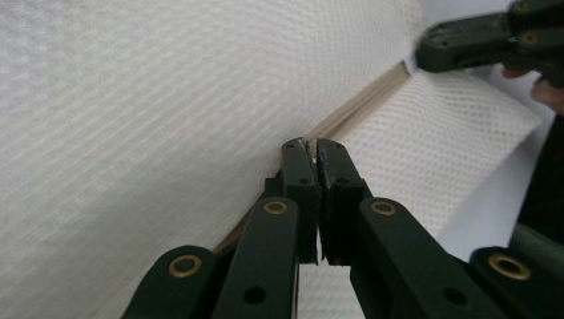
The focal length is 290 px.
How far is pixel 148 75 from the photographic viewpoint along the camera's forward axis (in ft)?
0.30

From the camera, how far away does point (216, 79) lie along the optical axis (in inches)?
3.66

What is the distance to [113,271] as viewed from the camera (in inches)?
3.13

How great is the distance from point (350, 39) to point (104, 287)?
0.14 m

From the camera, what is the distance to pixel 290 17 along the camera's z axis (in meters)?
0.13

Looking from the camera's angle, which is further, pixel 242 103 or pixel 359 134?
pixel 359 134

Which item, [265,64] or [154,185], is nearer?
[154,185]

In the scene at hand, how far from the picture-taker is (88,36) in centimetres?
8.9

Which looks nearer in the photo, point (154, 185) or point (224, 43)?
point (154, 185)

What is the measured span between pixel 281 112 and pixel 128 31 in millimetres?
57

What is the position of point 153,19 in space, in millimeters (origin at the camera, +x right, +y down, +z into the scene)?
(-43, -48, 97)

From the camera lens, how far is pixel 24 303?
0.08 meters

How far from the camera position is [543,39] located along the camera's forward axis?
0.441ft

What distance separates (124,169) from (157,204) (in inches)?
0.53

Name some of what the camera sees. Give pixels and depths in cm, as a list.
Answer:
- zipper (346, 116): 13.8 cm

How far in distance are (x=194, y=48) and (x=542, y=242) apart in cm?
42.7

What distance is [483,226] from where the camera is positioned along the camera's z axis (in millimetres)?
200

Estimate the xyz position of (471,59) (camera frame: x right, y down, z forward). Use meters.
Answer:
(0.098, -0.052, 0.149)
